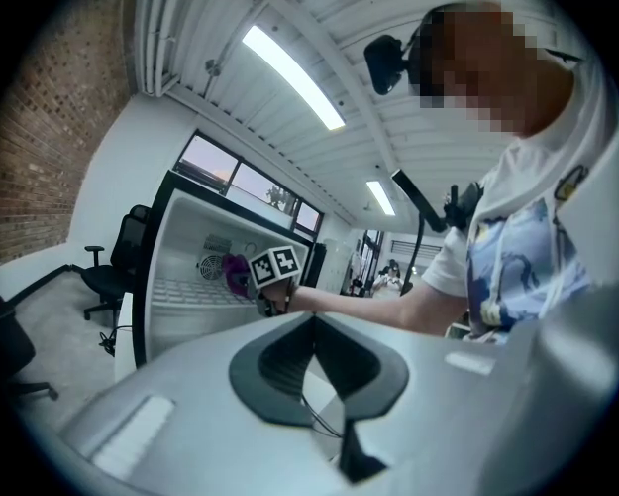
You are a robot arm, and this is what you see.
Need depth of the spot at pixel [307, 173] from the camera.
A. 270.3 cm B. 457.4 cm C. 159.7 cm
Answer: A
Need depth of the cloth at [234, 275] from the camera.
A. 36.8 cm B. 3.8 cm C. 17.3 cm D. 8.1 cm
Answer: A
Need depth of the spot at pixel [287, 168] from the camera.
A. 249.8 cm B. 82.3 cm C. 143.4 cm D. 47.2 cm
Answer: A
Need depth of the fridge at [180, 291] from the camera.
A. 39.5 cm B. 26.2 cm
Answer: B
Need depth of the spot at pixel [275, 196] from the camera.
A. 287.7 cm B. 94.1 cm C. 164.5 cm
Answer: A
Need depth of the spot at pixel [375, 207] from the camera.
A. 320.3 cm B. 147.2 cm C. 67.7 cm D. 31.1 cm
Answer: A
